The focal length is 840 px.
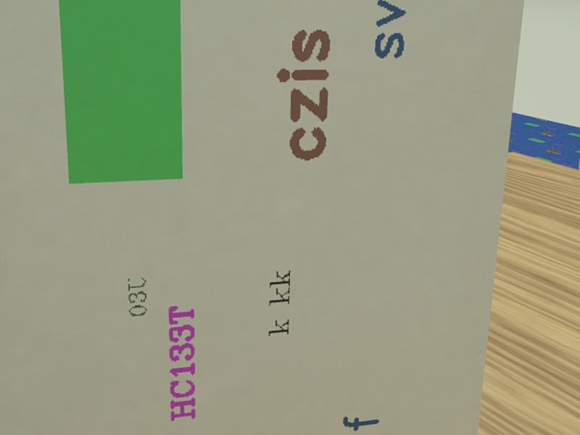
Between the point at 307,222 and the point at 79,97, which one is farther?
the point at 307,222

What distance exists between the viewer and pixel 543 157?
174.85 inches

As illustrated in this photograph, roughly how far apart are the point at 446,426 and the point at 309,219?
0.282ft

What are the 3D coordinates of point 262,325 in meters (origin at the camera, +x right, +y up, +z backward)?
(-0.008, -0.030, -0.235)

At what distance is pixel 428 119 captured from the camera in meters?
0.230

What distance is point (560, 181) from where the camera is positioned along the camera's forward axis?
0.745 metres

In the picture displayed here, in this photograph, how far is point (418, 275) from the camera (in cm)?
24.4

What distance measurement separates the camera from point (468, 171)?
23.8 centimetres

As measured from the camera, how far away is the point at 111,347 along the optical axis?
0.225 m

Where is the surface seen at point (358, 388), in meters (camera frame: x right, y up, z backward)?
(0.020, -0.051, -0.250)

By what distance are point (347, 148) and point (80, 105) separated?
0.071 metres

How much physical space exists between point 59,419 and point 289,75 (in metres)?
0.111

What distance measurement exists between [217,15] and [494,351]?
0.272 m

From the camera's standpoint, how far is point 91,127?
0.675 feet

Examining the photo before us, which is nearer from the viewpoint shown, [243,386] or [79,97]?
[79,97]

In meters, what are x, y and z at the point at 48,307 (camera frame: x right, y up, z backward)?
(-0.062, -0.023, -0.217)

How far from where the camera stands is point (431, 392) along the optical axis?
258 millimetres

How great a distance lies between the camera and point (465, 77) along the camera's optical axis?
9.01 inches

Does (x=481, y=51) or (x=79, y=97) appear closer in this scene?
(x=79, y=97)

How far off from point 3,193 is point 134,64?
0.147 ft

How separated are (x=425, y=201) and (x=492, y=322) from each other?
236 mm
